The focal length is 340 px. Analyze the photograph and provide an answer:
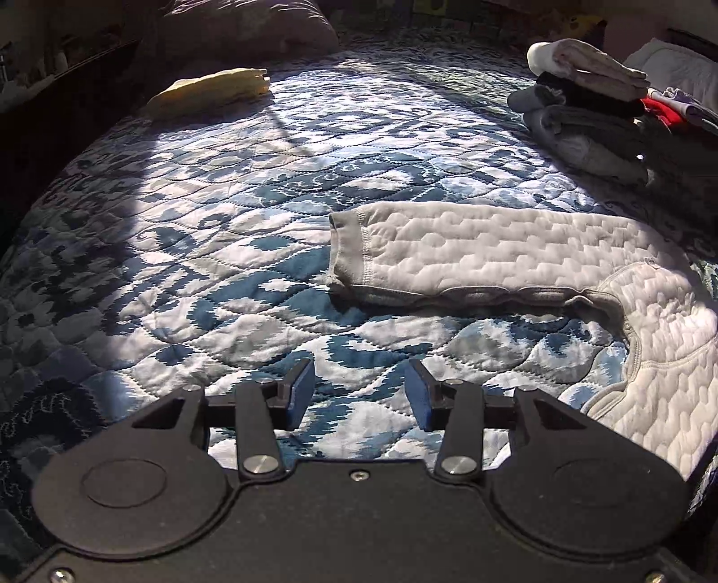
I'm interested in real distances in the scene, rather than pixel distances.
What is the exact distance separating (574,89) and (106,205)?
72.6cm

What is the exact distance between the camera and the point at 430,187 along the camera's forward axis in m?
0.359

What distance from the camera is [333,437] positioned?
0.185 meters

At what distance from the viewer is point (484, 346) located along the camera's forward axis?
227mm

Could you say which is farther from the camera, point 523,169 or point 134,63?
point 134,63

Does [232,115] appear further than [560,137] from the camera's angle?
Yes

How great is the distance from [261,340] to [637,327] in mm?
324

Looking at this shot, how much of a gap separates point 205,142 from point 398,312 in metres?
0.429

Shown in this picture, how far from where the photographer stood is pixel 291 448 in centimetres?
17.9

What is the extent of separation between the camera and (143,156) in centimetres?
43.5

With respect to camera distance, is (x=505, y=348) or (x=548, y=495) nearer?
(x=548, y=495)

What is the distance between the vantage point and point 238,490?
0.170 feet

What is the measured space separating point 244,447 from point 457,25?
194.7cm

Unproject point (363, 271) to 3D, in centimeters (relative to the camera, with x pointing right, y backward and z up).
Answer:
(0.2, -25.4, 1.3)

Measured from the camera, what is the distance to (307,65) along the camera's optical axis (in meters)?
0.821

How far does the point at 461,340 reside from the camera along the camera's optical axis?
230 millimetres

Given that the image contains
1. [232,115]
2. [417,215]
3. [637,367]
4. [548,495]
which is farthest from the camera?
[232,115]

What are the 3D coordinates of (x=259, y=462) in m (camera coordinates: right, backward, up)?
(-0.021, -0.061, -0.036)

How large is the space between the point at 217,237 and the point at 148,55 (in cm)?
99.5

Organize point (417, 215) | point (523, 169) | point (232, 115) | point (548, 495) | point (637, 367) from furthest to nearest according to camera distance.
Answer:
1. point (232, 115)
2. point (523, 169)
3. point (417, 215)
4. point (637, 367)
5. point (548, 495)

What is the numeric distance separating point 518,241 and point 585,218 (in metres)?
0.122

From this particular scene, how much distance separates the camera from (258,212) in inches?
12.75

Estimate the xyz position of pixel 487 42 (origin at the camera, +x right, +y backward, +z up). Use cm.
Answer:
(69.4, -136.0, 134.6)
